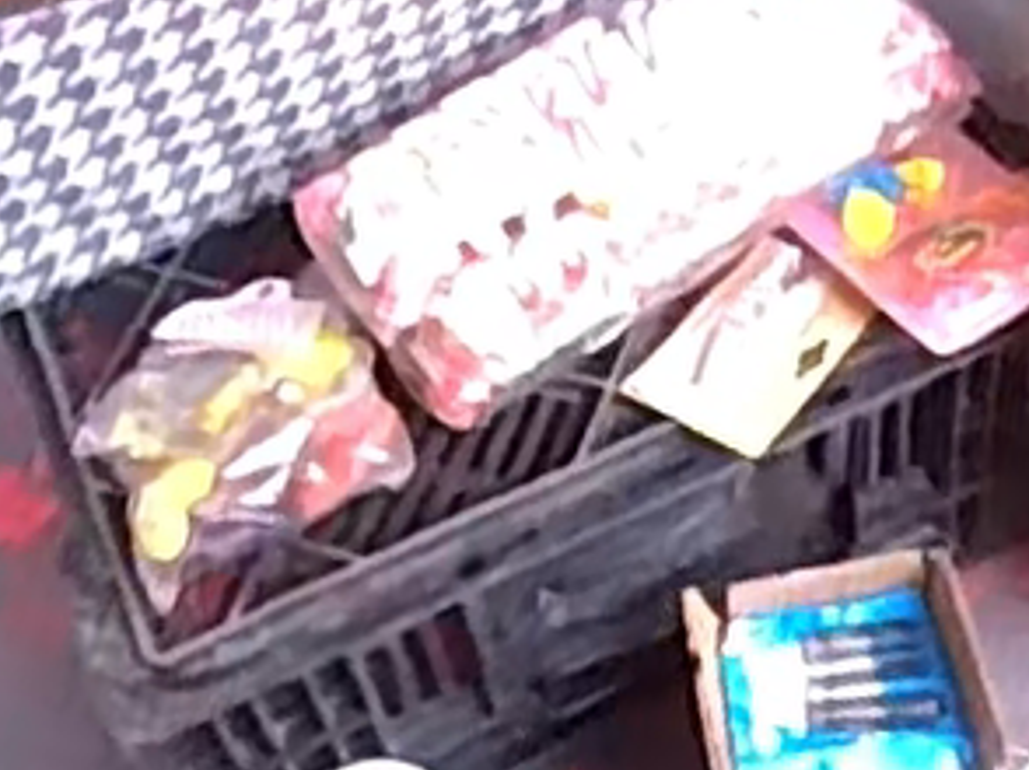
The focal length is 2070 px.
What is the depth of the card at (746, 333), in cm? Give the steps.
Endpoints: (826, 267), (680, 426)
Physical size ≈ 7.8 cm
Size in the image = √((826 - 680)² + (426 - 267)²) = 216 px
Distance from the camera = focal length × physical size / size in the image = 2070 × 7.8 / 216 = 74.8 cm
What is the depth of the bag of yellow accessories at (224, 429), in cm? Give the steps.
Endpoints: (125, 526), (371, 348)
Physical size ≈ 10.4 cm
Size in the image = √((371 - 125)² + (526 - 348)²) = 304 px
Distance from the camera = focal length × physical size / size in the image = 2070 × 10.4 / 304 = 70.8 cm
